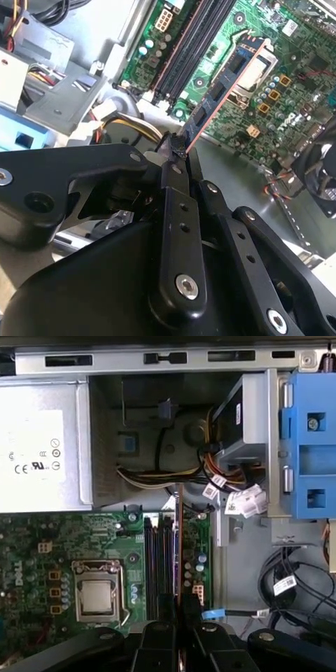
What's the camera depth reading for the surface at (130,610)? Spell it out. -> three hundred forty-eight millimetres
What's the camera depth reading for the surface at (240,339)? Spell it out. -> one hundred eighty-six millimetres
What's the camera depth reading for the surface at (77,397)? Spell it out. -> one hundred ninety-nine millimetres
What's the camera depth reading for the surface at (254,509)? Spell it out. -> two hundred twenty-seven millimetres
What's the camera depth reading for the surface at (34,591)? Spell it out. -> three hundred forty-four millimetres
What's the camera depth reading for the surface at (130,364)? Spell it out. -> one hundred ninety millimetres
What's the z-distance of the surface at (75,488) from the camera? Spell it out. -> two hundred millimetres
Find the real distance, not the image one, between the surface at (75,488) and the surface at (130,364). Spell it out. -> seventy-eight millimetres
